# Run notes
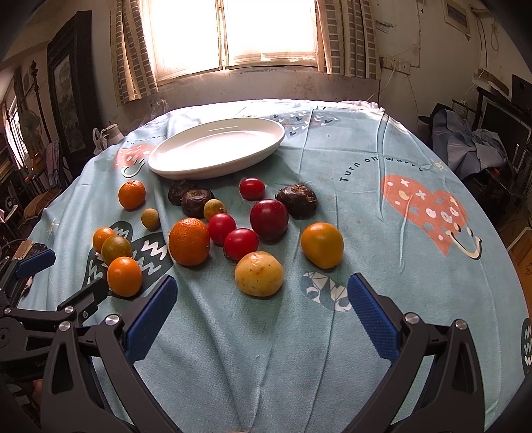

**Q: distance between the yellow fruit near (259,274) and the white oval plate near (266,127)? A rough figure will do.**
13 inches

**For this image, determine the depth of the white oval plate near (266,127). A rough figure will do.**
16 inches

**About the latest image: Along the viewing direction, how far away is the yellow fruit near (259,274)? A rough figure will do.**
6 inches

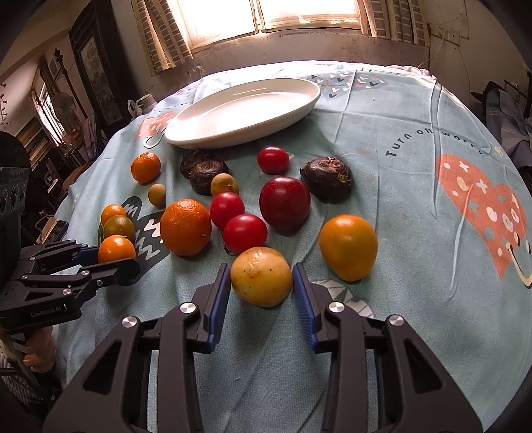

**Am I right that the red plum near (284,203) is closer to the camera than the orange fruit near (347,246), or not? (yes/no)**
No

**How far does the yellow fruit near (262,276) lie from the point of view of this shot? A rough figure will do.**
4 inches

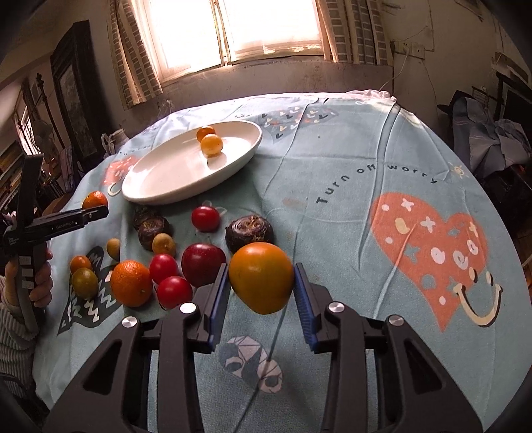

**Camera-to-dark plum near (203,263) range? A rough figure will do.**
6 inches

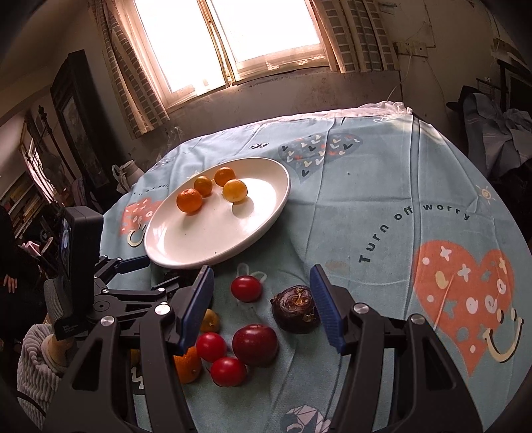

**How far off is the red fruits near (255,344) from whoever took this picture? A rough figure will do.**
5 inches

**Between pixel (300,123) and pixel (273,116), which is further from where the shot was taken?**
Pixel (273,116)

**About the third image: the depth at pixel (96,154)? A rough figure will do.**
49 inches

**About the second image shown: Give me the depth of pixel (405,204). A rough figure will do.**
5 inches

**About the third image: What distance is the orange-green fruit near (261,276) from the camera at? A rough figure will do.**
4 inches

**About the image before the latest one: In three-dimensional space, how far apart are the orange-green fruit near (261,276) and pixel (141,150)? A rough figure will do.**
21 inches

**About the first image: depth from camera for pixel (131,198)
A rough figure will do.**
10 inches

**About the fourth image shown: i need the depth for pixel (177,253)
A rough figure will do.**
11 inches

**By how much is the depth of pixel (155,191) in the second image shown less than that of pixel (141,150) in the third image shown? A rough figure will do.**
10 inches

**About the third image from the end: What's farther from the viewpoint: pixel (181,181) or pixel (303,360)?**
Pixel (181,181)

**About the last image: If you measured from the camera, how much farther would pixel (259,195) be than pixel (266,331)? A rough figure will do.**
7 inches

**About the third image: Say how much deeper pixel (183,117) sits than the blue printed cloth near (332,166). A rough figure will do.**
15 inches

